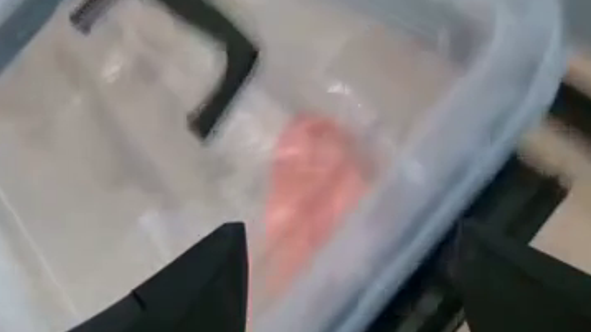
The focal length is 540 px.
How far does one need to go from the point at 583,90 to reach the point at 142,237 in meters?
0.29

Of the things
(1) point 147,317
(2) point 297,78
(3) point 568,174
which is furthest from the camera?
(2) point 297,78

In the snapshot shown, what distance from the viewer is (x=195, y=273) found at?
0.08 m

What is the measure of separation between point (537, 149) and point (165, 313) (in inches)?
10.50

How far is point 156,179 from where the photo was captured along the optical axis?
0.39m

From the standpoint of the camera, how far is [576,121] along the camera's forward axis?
28.5 centimetres

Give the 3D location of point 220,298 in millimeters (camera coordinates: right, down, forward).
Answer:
(-11, 20, 81)

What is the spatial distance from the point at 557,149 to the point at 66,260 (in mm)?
329

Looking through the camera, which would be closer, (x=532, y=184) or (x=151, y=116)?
(x=532, y=184)

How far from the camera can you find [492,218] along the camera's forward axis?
0.924 feet

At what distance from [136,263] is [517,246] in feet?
1.03

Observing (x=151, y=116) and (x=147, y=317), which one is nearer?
(x=147, y=317)

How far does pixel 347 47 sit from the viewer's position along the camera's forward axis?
1.225ft

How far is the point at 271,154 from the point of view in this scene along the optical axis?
35.5 cm

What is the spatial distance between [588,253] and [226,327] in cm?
23.1

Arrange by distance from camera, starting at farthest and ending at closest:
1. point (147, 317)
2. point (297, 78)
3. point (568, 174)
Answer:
point (297, 78) → point (568, 174) → point (147, 317)

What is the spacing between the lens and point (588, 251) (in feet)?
0.85

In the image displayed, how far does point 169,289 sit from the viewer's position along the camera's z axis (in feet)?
0.24

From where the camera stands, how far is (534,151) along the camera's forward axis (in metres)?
0.29

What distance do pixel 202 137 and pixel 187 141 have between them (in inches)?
0.51

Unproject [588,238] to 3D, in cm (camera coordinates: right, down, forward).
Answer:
(14.4, 3.6, 26.0)

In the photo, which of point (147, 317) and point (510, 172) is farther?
point (510, 172)

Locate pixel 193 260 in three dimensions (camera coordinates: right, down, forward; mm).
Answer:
(-16, 15, 86)
